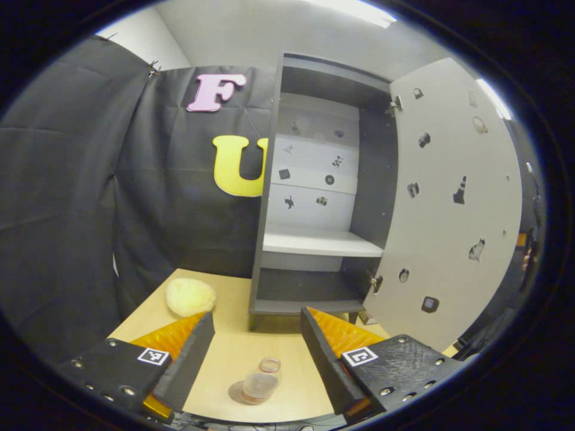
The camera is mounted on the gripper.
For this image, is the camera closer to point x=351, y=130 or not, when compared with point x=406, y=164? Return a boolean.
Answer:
false
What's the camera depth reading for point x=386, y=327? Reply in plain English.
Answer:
I'd estimate 0.366 m.
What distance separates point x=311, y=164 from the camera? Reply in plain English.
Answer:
It's about 0.709 m away.
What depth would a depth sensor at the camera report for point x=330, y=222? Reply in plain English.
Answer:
0.742 m.
